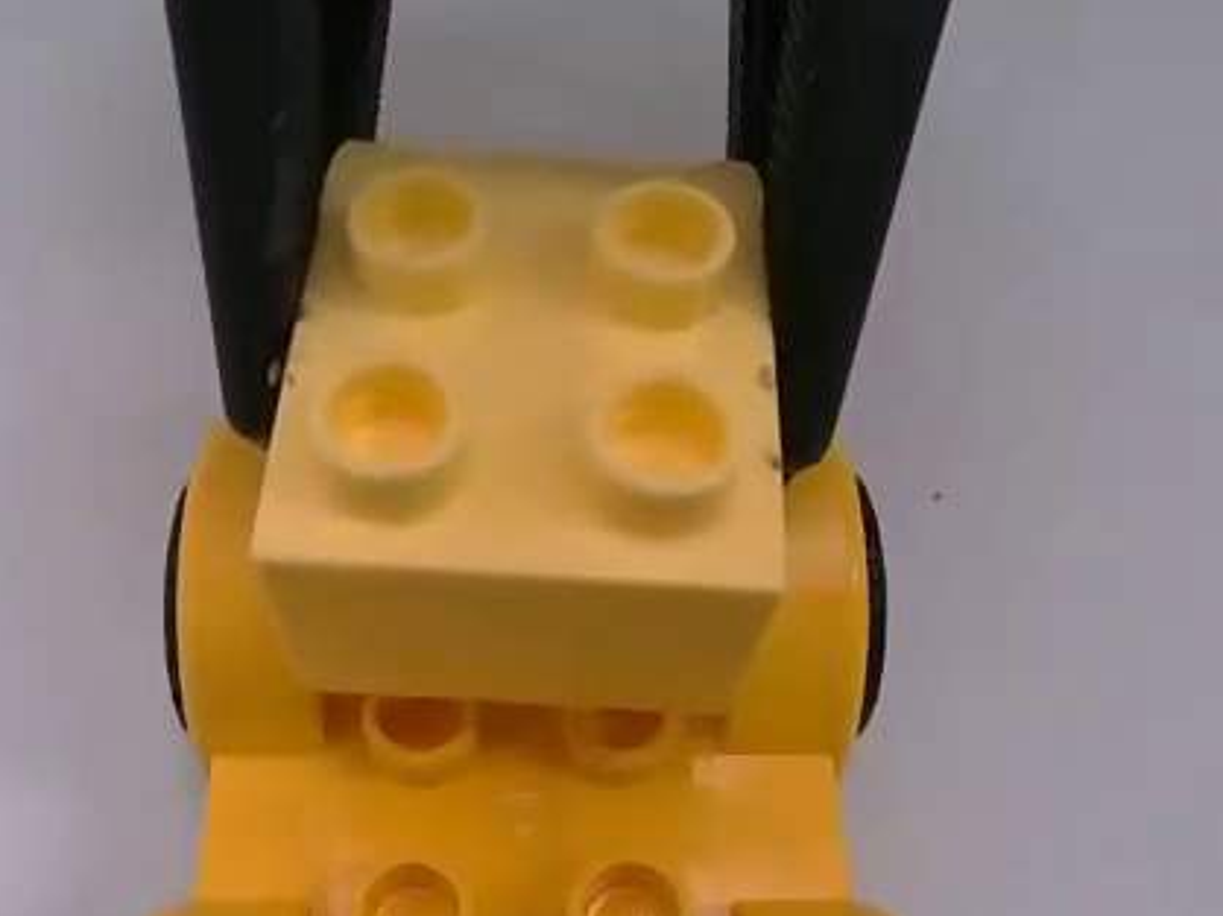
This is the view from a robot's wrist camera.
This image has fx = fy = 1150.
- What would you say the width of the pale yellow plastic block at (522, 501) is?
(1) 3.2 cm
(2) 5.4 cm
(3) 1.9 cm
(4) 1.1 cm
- (1) 3.2 cm
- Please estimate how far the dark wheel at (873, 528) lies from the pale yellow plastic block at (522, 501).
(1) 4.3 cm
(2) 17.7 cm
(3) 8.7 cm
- (1) 4.3 cm
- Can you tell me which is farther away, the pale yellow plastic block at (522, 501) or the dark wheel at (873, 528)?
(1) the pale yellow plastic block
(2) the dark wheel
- (2) the dark wheel
